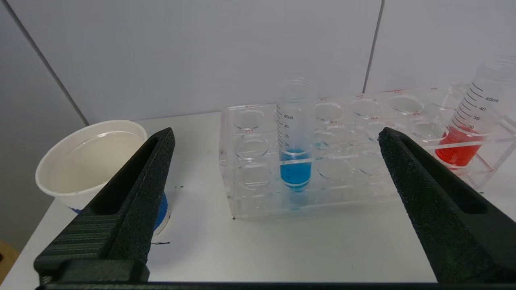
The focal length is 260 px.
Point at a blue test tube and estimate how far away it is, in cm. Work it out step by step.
Location: (295, 137)
Edge pixels: (277, 134), (312, 136)
Apparent size = √((312 - 277)² + (136 - 134)²) = 35 px
Actual size ≈ 2.8 cm
Depth = focal length · actual size / apparent size = 260 · 2.8 / 35 = 20.8 cm
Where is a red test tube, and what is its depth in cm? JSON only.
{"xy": [467, 124], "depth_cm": 21.0}
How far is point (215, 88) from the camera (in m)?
0.360
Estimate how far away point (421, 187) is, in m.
0.086
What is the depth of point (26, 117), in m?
0.387
